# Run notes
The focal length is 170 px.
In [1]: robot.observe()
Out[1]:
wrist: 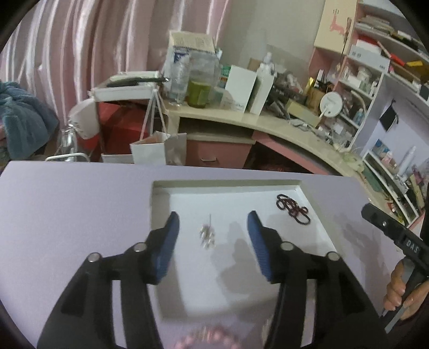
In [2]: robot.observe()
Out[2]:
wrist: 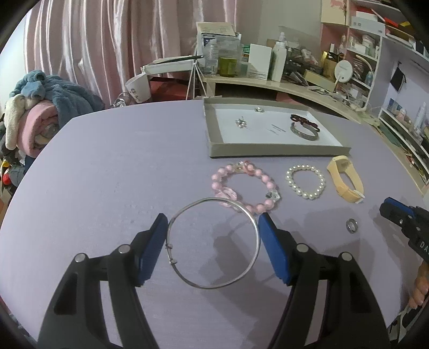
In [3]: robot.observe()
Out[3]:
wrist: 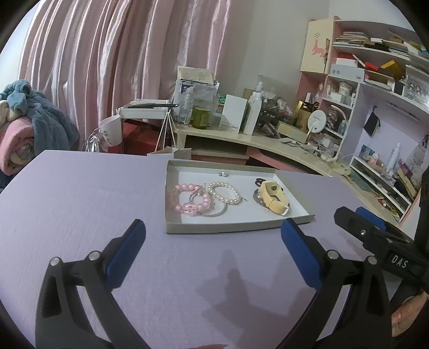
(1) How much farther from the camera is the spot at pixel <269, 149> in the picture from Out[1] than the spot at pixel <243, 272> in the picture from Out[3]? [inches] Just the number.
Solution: 22.9
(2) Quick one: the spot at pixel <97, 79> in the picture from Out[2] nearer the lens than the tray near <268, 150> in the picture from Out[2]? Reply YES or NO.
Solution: NO
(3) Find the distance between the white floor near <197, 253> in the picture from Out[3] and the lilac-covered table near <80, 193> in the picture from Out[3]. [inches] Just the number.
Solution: 9.9
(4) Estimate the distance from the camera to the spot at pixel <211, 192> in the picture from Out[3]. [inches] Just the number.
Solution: 13.2
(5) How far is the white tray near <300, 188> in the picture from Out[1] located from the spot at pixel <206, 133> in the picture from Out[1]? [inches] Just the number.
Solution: 16.8
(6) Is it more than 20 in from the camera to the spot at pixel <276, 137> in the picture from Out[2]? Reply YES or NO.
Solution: NO
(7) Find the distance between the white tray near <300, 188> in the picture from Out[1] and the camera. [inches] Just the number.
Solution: 12.9
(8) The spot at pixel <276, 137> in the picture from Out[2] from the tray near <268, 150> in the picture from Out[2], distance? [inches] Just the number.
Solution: 3.0
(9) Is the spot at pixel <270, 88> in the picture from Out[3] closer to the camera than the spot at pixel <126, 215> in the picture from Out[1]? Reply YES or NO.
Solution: NO
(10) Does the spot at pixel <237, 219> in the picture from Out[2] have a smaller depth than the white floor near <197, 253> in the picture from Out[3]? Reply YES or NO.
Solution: YES
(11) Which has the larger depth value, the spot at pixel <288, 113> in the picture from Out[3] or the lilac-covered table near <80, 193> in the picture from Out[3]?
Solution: spot at pixel <288, 113> in the picture from Out[3]
